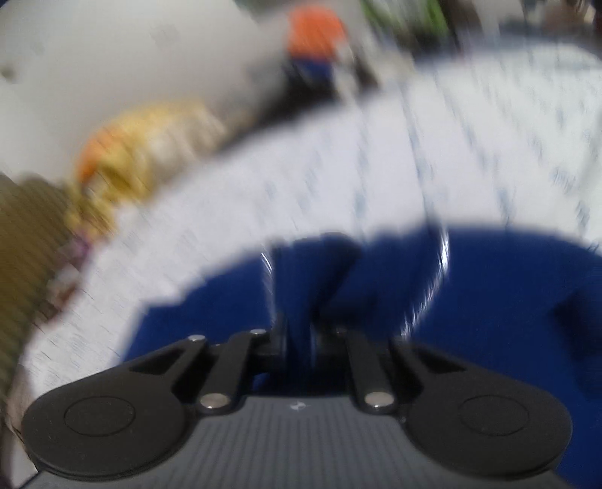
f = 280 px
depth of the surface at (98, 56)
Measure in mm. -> 1234 millimeters
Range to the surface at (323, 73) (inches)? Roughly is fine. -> 22 inches
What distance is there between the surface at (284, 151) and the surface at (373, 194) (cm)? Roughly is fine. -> 22 centimeters
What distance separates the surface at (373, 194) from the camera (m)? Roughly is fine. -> 0.26 meters
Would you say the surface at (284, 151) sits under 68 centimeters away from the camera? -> yes
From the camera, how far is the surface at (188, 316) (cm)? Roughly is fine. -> 26 centimeters
